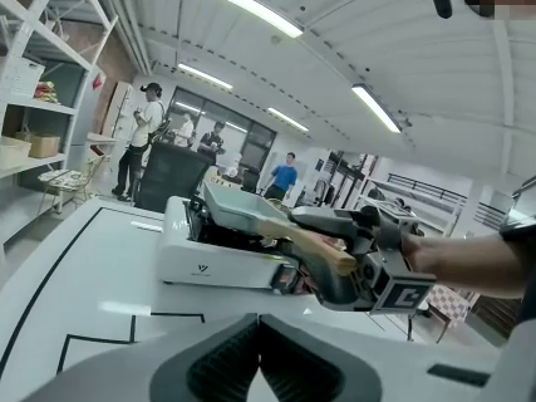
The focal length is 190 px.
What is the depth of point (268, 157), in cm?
524.4
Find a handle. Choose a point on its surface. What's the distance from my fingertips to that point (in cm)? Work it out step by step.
Where the fingertips would meet: at (270, 312), depth ≈ 11.0 cm
Handle: at (305, 239), depth ≈ 23.6 cm
Forward = object depth - fingertip depth = 23.6 - 11.0 = 12.6 cm
Right of the fingertips ≈ 5.3 cm
Down from the fingertips ≈ -3.6 cm
Straight-line distance = √(forward² + right² + down²) = √(12.6² + 5.3² + (-3.6)²) = 14.1 cm
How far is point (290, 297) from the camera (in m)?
0.380
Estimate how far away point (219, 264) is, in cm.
28.7
